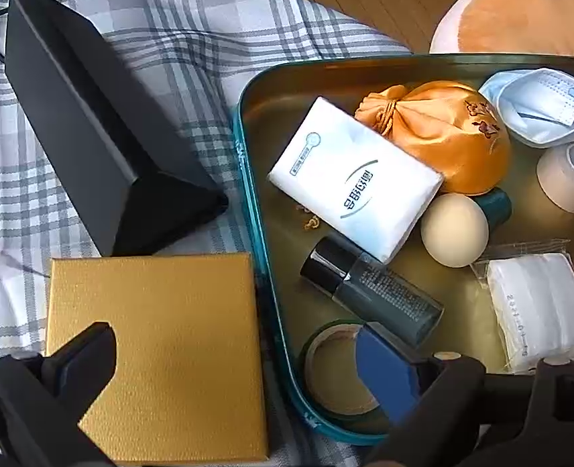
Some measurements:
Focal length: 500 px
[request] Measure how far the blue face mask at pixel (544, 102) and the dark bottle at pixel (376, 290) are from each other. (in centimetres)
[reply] about 17.0 centimeters
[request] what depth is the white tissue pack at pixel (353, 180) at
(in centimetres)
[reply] about 23.8 centimeters
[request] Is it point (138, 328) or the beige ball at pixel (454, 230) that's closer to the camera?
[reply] point (138, 328)
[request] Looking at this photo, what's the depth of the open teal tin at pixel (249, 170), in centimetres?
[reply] about 23.8 centimeters
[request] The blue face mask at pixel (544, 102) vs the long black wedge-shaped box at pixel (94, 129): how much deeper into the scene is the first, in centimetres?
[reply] about 8.8 centimeters
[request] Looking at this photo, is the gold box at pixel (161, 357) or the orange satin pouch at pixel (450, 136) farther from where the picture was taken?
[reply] the orange satin pouch
